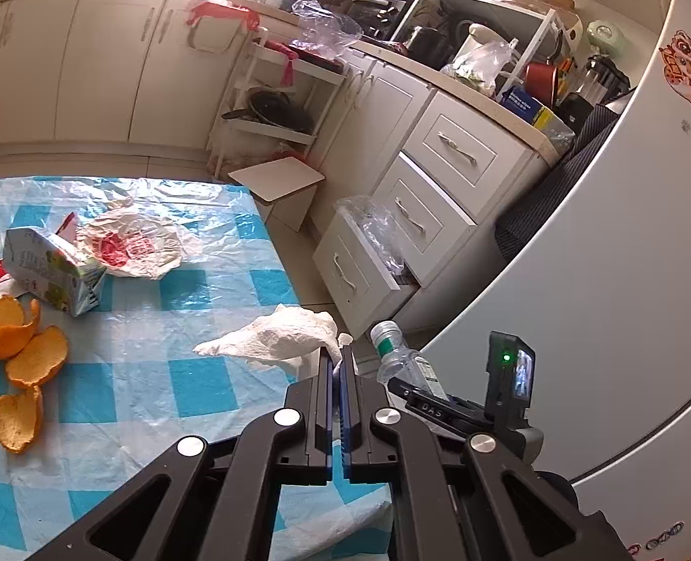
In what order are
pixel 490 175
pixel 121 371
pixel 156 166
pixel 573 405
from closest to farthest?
pixel 121 371 → pixel 573 405 → pixel 490 175 → pixel 156 166

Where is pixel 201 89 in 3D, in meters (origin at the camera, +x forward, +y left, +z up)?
(0.971, 0.567, 0.768)

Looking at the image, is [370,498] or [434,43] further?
[434,43]

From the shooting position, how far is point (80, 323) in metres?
0.209

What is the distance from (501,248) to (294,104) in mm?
998

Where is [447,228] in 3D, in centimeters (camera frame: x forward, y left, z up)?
(71.9, -24.9, 12.6)

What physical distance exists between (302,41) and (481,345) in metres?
1.136

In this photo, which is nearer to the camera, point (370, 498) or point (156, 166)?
point (370, 498)

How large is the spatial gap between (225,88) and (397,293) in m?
1.046

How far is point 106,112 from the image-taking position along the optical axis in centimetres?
82.2

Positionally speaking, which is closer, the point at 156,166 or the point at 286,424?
the point at 286,424

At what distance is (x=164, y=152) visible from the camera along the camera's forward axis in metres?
1.103

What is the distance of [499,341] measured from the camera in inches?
9.89

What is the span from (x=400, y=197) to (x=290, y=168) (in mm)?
429

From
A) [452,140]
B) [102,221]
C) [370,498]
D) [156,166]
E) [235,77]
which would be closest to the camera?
[370,498]

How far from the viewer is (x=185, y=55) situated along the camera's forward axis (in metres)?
0.823

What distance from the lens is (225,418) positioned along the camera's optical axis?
232mm

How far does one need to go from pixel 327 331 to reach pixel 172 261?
9.37 inches

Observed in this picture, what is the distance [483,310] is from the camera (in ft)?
1.642

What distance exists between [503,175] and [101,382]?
0.755m

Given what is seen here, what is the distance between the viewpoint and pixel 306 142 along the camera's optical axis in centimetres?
115.0

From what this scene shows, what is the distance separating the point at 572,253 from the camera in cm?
37.6

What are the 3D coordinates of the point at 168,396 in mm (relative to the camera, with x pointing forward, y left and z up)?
(219, 149, -99)
